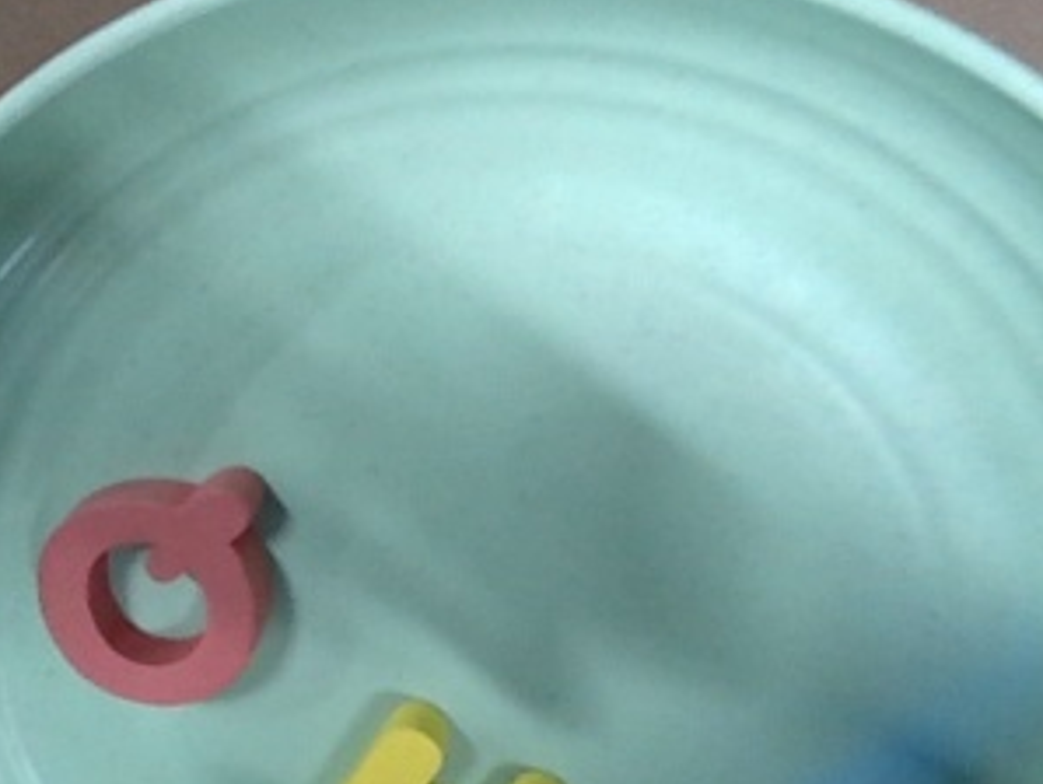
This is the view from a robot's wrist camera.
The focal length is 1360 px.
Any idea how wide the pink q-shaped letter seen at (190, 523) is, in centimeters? 3.3 centimeters
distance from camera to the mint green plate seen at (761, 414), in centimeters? 17.7 centimeters
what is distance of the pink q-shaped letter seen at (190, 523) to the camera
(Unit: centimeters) 18.2 centimeters
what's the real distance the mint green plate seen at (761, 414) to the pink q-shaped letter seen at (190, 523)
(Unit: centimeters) 7.7 centimeters
